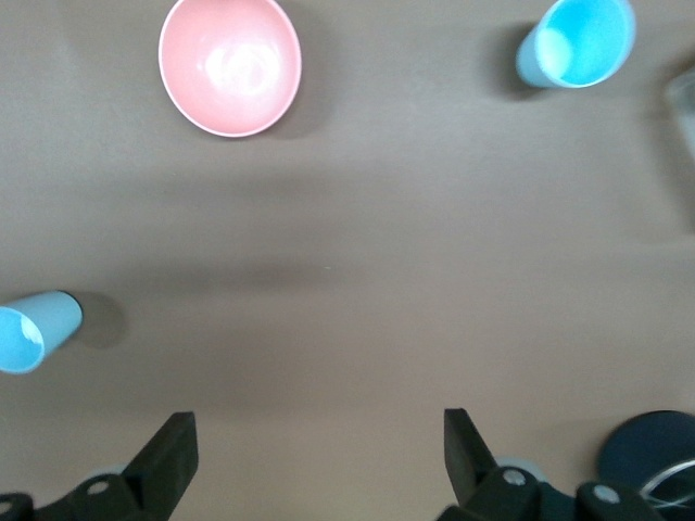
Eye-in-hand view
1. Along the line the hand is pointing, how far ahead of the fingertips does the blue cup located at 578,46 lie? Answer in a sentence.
Ignoring sideways offset, the blue cup located at 578,46 is ahead of the fingertips along the gripper's axis by 10.9 in.
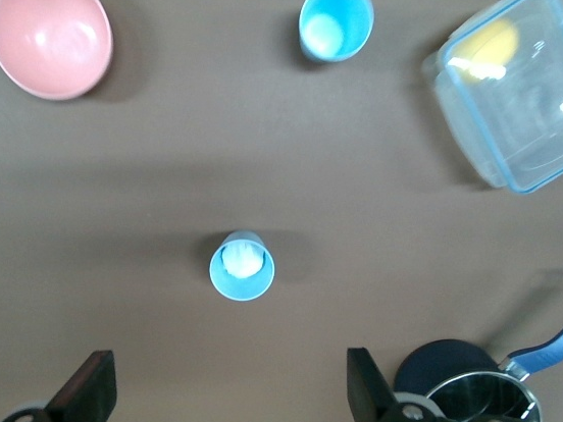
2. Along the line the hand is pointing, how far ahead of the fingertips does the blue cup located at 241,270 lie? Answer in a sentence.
Ignoring sideways offset, the blue cup located at 241,270 is ahead of the fingertips along the gripper's axis by 14.1 in.
